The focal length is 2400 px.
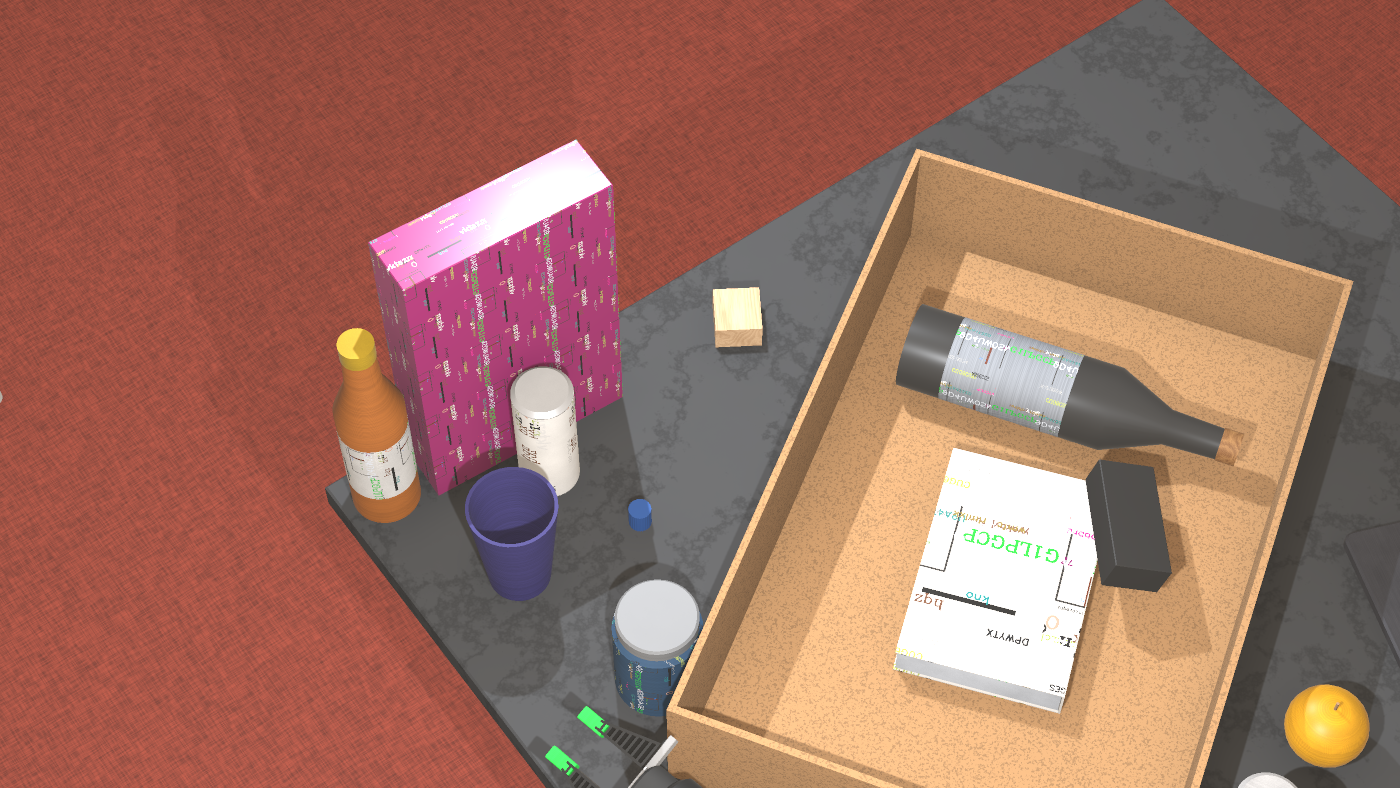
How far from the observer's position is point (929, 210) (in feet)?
7.262

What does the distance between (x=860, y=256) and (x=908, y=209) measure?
0.078 meters

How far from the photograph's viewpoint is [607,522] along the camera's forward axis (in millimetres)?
2083

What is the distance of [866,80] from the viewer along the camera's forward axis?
3577 mm

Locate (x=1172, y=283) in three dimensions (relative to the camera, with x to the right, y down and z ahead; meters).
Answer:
(0.427, -0.100, 2.164)

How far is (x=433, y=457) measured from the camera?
6.710 feet

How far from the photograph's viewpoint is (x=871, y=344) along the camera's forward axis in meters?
2.183

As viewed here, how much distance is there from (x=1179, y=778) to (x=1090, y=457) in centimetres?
31.0

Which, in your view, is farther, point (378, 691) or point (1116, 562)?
point (378, 691)

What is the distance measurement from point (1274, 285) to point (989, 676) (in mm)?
450

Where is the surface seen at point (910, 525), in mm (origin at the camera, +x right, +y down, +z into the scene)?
(183, 114, 2078)

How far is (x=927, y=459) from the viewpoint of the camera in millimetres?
2115

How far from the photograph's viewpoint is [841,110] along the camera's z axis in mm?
3545

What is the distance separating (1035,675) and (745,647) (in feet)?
0.795

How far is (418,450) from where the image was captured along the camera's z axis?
6.824ft

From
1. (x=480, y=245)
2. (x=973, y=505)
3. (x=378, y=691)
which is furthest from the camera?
(x=378, y=691)
